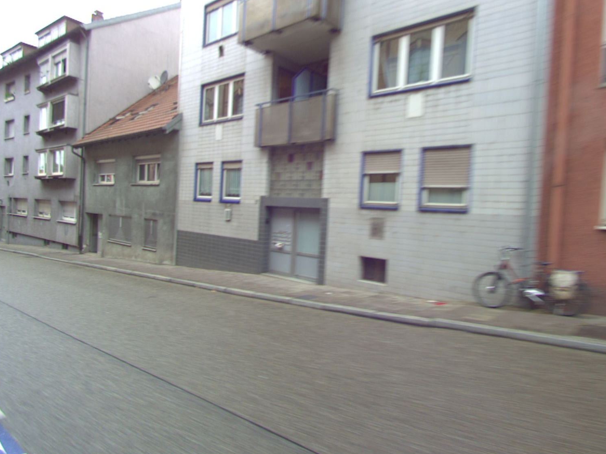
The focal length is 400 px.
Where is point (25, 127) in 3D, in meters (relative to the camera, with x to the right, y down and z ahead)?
(-19.39, -6.77, 28.33)

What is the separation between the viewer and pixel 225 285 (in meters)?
10.9

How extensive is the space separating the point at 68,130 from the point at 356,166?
756 inches

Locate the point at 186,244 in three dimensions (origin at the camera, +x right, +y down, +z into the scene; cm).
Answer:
(-430, 62, 1497)

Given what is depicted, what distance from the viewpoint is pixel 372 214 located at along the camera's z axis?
960cm

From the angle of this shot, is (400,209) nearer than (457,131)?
No

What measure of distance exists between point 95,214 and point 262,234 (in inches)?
488

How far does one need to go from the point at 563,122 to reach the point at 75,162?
23.1 meters

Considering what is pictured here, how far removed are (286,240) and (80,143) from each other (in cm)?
1524

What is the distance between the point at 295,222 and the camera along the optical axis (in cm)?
1169

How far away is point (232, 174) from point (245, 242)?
235 cm

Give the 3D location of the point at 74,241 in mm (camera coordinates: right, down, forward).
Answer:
(-12498, 793, 22275)

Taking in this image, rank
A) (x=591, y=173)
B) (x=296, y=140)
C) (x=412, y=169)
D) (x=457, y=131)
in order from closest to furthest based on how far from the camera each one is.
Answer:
(x=591, y=173), (x=457, y=131), (x=412, y=169), (x=296, y=140)

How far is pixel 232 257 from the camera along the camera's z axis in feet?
43.2

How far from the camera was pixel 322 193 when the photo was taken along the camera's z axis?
10.8 metres

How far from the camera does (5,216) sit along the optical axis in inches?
1200

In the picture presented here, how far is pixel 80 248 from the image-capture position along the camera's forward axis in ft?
71.4

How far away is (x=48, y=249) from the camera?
1004 inches

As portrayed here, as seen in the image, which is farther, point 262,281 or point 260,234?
point 260,234

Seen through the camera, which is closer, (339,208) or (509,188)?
(509,188)

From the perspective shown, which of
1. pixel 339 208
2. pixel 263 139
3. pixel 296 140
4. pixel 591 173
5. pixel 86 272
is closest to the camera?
pixel 591 173

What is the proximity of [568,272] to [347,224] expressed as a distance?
4.81m

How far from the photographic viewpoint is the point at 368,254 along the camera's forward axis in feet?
31.8
